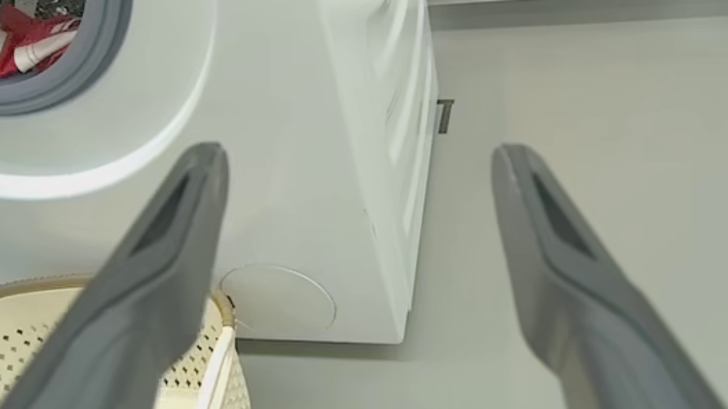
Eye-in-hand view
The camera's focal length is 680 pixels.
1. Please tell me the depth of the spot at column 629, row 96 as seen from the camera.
approx. 86.3 cm
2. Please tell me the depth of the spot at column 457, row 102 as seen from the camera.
approx. 90.6 cm
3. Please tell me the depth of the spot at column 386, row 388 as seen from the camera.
approx. 61.7 cm
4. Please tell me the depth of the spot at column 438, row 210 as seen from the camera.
approx. 76.4 cm
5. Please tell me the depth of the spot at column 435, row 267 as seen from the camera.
approx. 70.8 cm
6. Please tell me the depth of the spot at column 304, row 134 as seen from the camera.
approx. 46.1 cm
